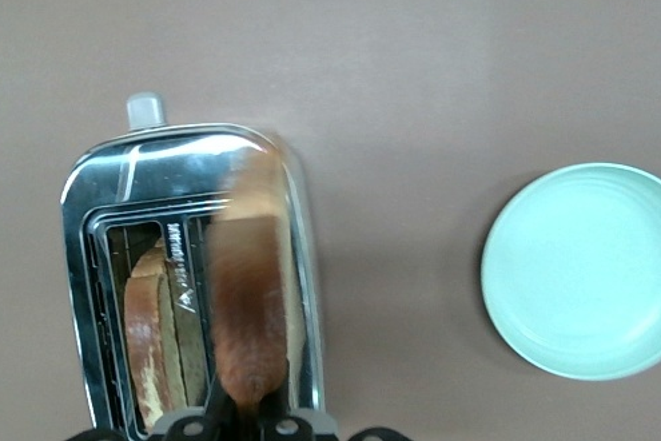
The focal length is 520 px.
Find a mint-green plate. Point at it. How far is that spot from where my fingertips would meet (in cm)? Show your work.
Where the fingertips would meet: pixel (252, 387), depth: about 16.4 cm
Mint-green plate: pixel (596, 253), depth: about 47.6 cm
Ahead = object depth - fingertip depth = 47.6 - 16.4 = 31.2 cm
Right of the fingertips: about 29.9 cm
Down from the fingertips: about -0.5 cm
Straight-line distance = sqrt(ahead^2 + right^2 + down^2) = sqrt(31.2^2 + 29.9^2 + (-0.5)^2) = 43.2 cm
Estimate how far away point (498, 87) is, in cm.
47.5
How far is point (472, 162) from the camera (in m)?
0.48
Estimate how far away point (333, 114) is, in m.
0.49
